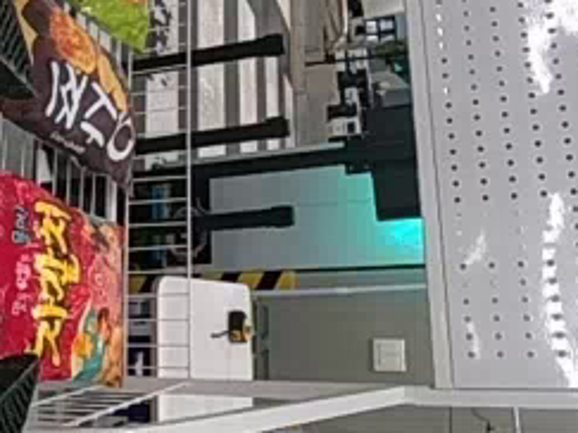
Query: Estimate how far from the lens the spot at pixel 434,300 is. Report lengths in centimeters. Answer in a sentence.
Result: The distance between the lens and the spot at pixel 434,300 is 50.3 cm.
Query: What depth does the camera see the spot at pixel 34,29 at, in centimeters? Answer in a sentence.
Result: The range from the camera to the spot at pixel 34,29 is 40.0 cm.
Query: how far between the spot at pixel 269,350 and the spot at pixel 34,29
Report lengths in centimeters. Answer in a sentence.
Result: Taking depth into account, the spot at pixel 269,350 and the spot at pixel 34,29 are 181.4 cm apart.
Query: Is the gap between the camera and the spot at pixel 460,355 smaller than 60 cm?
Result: Yes.
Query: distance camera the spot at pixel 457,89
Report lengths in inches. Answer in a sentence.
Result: The camera is separated from the spot at pixel 457,89 by 21.1 in.
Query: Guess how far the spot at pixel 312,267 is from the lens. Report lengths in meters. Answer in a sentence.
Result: The depth of the spot at pixel 312,267 is 2.169 m.
